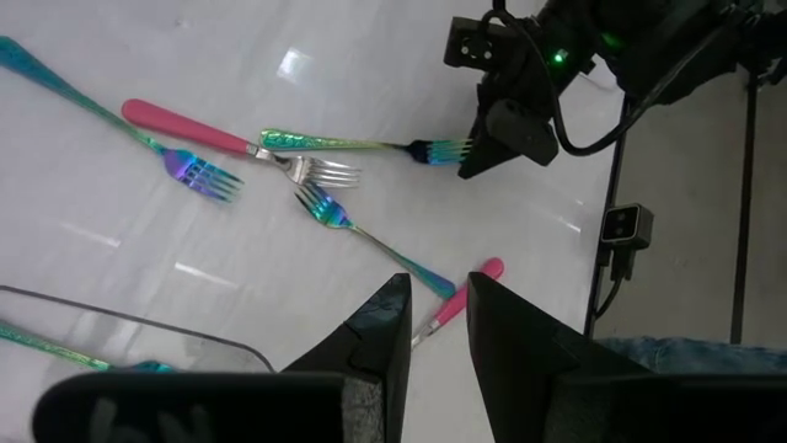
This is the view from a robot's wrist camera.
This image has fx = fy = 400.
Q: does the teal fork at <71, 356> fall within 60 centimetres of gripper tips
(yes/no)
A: Yes.
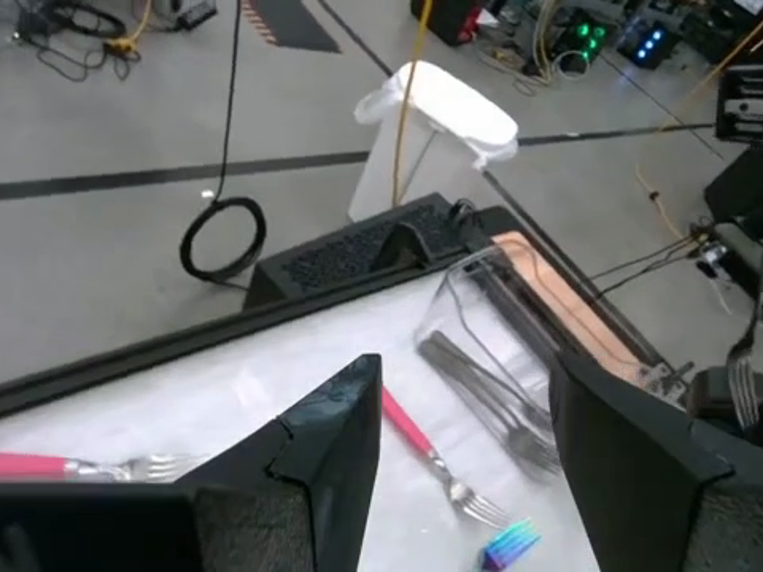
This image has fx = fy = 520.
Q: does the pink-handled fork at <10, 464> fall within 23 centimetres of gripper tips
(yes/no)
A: No.
